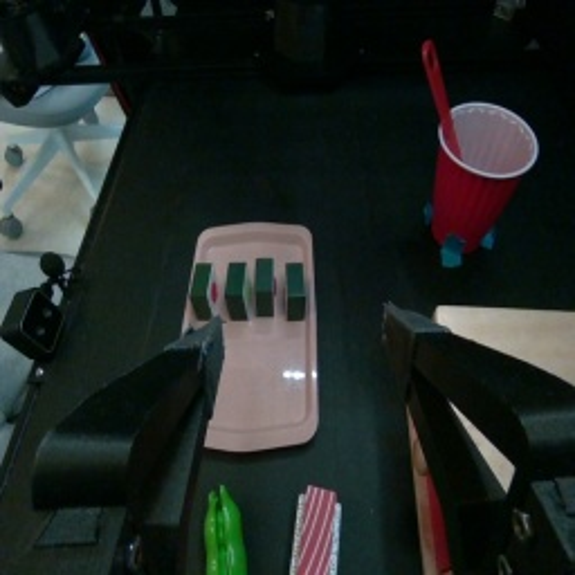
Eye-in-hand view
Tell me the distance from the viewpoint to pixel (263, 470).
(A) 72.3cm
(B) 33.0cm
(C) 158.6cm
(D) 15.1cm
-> (B)
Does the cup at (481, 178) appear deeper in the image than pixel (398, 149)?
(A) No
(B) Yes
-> (A)
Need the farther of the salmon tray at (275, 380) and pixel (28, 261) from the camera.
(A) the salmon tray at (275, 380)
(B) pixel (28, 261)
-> (B)
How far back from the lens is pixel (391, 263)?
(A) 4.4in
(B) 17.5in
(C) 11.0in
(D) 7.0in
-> (B)
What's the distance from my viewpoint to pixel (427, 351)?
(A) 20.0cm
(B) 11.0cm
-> (B)
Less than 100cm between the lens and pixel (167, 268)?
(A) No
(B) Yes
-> (B)
